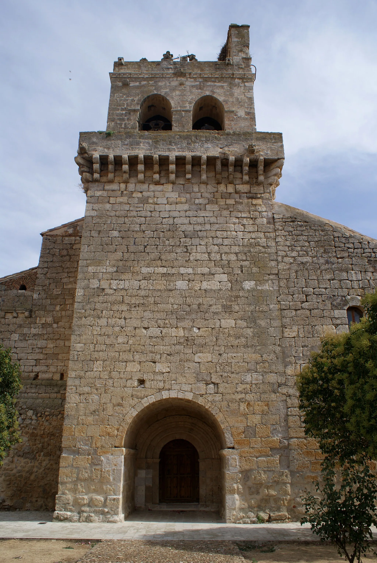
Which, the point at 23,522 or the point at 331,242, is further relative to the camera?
the point at 331,242

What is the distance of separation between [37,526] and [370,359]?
641 centimetres

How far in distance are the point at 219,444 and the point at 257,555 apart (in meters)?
4.01

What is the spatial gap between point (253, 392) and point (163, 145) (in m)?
6.26

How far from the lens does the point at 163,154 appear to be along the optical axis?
9.96m

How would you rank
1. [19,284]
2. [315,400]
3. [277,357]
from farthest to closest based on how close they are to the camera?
1. [19,284]
2. [277,357]
3. [315,400]

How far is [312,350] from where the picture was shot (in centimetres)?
880

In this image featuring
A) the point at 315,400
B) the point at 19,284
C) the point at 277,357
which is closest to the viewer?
the point at 315,400

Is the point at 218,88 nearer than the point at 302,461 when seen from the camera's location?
No

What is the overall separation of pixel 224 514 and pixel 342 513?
344 cm

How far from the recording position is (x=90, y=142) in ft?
33.2

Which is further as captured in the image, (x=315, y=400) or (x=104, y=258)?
(x=104, y=258)

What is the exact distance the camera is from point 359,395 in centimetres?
573

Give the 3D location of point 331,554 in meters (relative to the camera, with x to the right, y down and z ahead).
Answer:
(2.06, 3.93, 5.81)

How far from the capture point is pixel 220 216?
32.0 feet

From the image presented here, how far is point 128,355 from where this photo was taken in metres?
8.59

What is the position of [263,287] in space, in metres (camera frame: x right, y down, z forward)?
(1.71, 0.13, 9.18)

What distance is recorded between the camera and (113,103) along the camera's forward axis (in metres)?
11.3

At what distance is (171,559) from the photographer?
5.45m

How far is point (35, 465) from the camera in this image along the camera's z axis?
931cm

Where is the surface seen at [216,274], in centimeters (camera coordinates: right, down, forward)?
(64, -16, 923)

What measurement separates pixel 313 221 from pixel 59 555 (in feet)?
27.5

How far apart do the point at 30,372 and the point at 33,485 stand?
2552 mm
